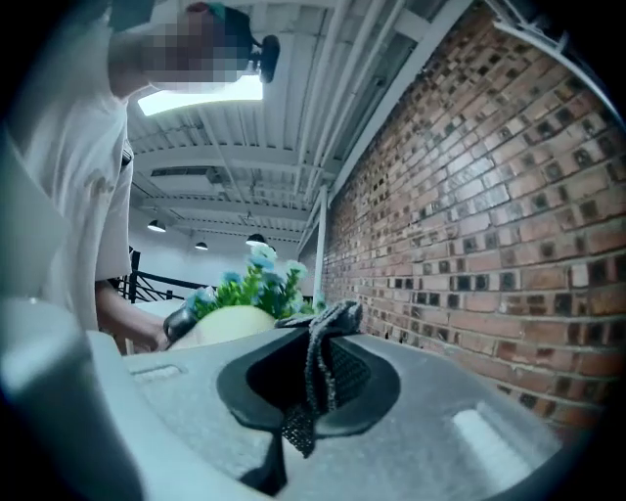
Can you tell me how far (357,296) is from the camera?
3.423 feet

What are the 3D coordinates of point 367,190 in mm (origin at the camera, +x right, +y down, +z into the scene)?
(410, -478, 1071)

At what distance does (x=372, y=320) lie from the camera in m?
0.815

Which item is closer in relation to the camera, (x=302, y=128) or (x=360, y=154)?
(x=360, y=154)

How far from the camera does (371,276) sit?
2.966ft

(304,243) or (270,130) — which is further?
(304,243)

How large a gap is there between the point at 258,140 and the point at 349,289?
2.180 metres

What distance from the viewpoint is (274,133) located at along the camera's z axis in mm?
1581

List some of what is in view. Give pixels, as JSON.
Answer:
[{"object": "cloth", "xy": [338, 318]}]

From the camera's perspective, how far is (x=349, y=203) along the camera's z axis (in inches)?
55.45

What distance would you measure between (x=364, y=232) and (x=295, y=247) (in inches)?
138.60

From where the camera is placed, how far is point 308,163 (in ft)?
5.515

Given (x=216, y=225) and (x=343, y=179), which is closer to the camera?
(x=343, y=179)

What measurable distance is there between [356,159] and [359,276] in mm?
1126

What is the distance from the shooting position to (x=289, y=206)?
11.611 ft

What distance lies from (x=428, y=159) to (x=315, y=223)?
2675 mm

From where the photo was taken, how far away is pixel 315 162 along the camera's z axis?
63.36 inches

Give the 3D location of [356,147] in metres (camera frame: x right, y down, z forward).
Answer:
(0.432, -1.080, 1.316)
